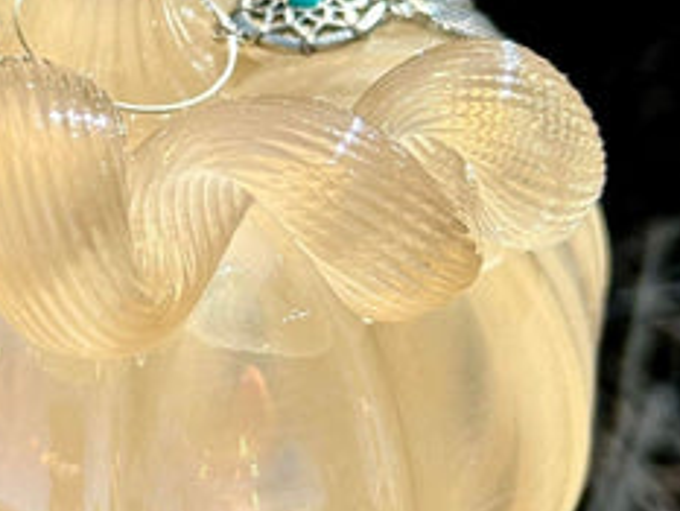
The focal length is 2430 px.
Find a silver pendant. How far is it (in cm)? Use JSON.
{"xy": [348, 4], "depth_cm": 31.6}
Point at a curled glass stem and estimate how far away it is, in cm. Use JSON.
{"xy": [91, 36], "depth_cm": 29.9}
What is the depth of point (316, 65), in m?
0.312
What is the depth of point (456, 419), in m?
0.298
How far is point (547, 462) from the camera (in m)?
0.310
